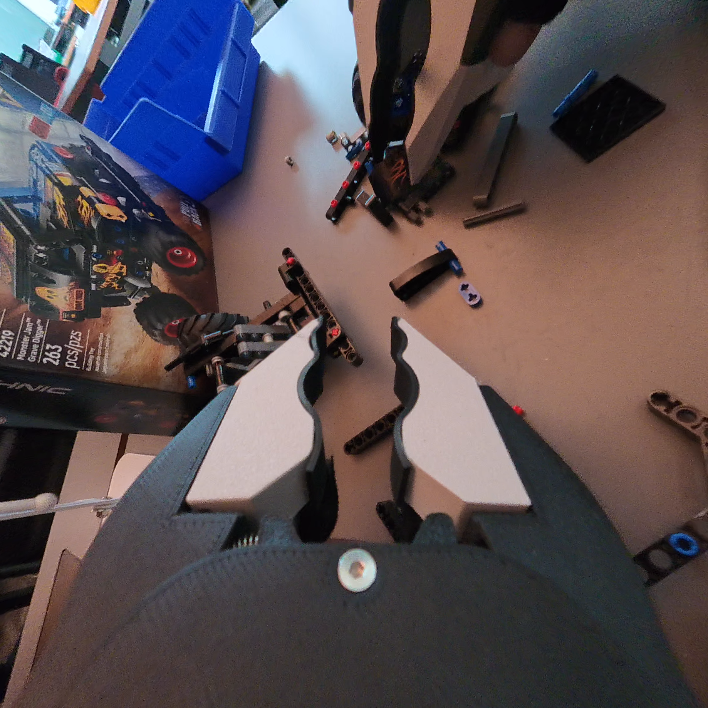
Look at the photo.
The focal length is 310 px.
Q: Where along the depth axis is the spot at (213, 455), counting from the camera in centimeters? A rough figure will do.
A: 7 cm
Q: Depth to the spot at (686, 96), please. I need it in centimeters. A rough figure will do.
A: 13 cm
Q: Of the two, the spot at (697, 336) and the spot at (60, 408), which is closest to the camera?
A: the spot at (697, 336)
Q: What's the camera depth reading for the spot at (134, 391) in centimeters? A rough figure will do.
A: 22 cm
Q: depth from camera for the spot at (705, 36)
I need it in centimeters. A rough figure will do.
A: 13 cm
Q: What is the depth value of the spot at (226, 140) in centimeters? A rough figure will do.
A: 32 cm
